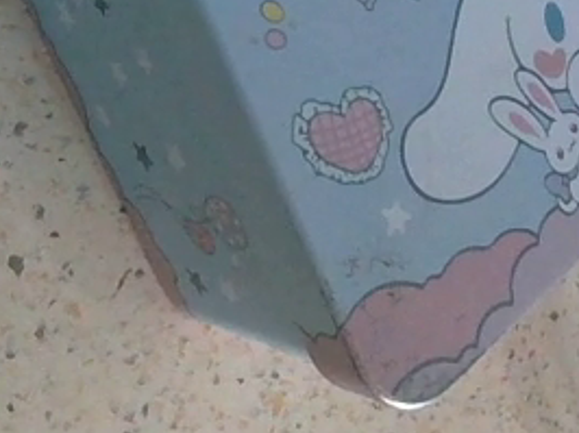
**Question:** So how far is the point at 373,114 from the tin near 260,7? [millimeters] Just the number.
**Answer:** 27

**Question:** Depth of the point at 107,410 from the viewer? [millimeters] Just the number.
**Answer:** 197

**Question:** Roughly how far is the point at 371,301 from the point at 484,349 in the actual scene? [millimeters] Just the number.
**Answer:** 28

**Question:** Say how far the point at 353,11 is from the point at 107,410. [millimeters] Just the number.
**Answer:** 110

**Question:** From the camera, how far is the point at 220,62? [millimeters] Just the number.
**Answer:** 128

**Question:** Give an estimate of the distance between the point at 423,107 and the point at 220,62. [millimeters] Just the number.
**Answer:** 38

